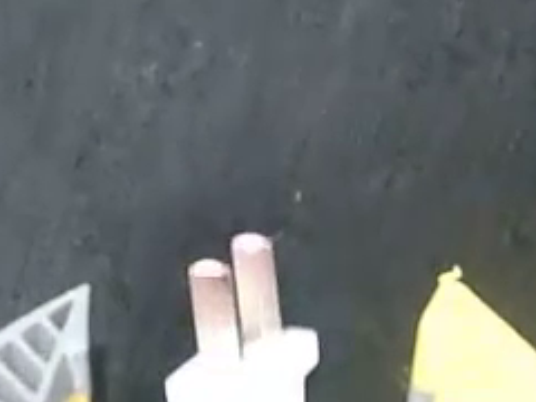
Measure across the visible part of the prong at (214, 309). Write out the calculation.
Real span ~ 1.4 cm
Edges: (208, 259), (220, 356)
Span in pixels = sqrt((220 - 208)**2 + (356 - 259)**2) = 98 px
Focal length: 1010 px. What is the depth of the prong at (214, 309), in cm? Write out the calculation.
Distance from the camera = focal length * real span / span in pixels = 1010 * 1.4 / 98 = 14.4 cm
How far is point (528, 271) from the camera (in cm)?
15.3
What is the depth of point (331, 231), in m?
0.15
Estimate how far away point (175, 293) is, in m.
0.15
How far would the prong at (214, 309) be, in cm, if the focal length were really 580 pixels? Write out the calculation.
Distance from the camera = focal length * real span / span in pixels = 580 * 1.4 / 98 = 8.3 cm
